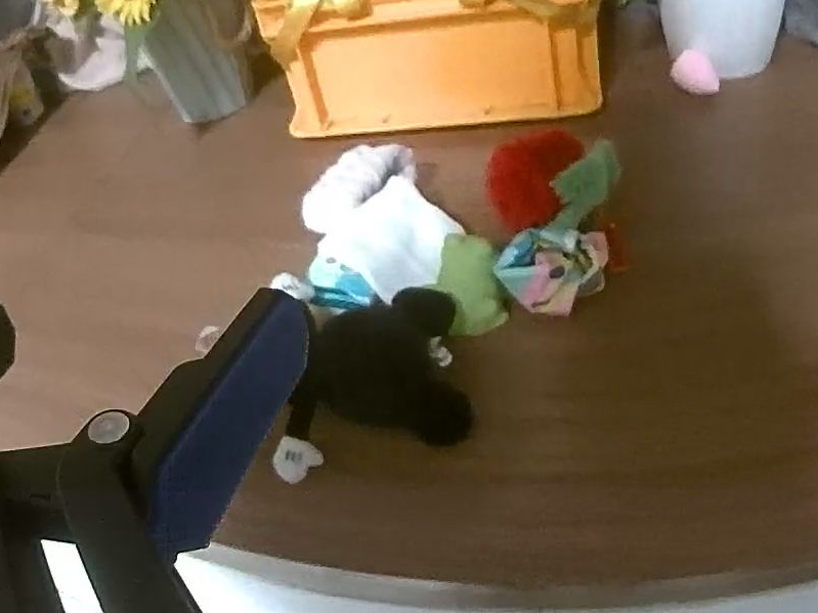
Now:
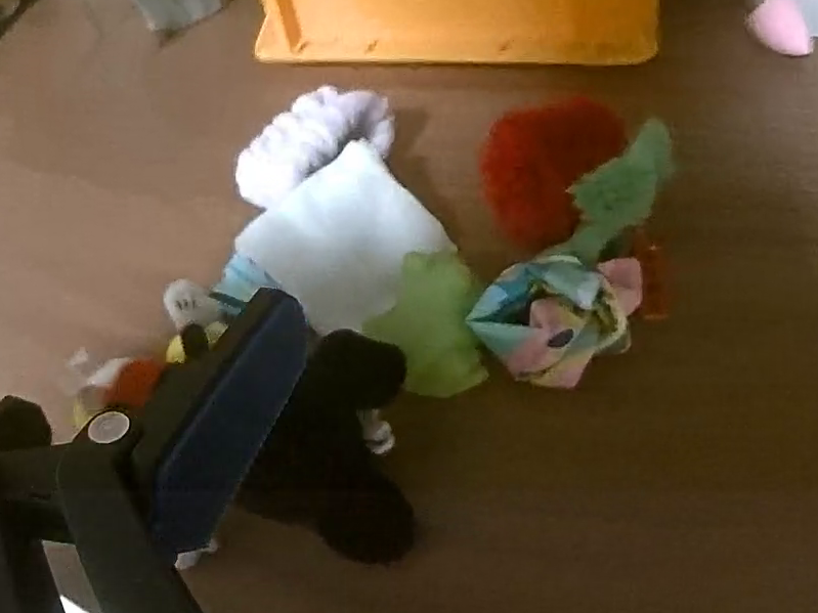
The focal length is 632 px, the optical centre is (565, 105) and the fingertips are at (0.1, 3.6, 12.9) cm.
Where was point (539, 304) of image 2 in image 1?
[541, 253]
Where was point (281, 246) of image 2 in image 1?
[351, 247]
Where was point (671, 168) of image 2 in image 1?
[619, 169]
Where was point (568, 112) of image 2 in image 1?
[545, 138]
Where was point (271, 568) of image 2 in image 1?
[367, 466]
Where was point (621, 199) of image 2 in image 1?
[586, 183]
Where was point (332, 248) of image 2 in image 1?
[387, 245]
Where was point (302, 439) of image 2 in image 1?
[385, 360]
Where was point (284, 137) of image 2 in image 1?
[338, 179]
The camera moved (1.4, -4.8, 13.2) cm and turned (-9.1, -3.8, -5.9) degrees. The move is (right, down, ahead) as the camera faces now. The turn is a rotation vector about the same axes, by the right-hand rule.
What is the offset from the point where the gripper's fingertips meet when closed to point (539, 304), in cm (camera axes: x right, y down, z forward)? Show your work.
Match in image 1: (541, 253)
Lens distortion: small
Without the rotation = (541, 253) rotated by (9.1, 3.8, 5.9) degrees = (573, 149)
Shift in y = 149 - 304 = -155 px
Pixels from centre = 149 - 105 = 44 px
Depth = (focal length * move down - pixels from centre * move ahead) / shift = (632 * (-4.8) - 44 * 13.2) / (-155) = (-3033.6 - 580.8) / (-155) = -3614.4 / (-155) = 23.3 cm
Right of the camera: about -1.0 cm
Down from the camera: about 7.6 cm
Offset = (right, down, depth) - fingertips = (-1.0, 7.6, 23.3) - (0.1, 3.6, 12.9) = (-1.1, 4.0, 10.4) cm
Would the fingertips close on that exact spot? no
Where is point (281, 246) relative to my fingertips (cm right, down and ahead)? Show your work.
Match in image 1: (351, 247)
Lens distortion: noticeable, but triangulation still works here
Without the rotation = (351, 247) rotated by (9.1, 3.8, 5.9) degrees = (393, 123)
Shift in y = 123 - 246 = -123 px
Pixels from centre = 123 - 105 = 18 px
Depth = (focal length * move down - pixels from centre * move ahead) / shift = (632 * (-4.8) - 18 * 13.2) / (-123) = (-3033.6 - 237.6) / (-123) = -3271.2 / (-123) = 26.6 cm
Right of the camera: about -13.1 cm
Down from the camera: about 6.5 cm
Offset = (right, down, depth) - fingertips = (-13.1, 6.5, 26.6) - (0.1, 3.6, 12.9) = (-13.2, 2.9, 13.7) cm
Would the fingertips close on that exact spot? no
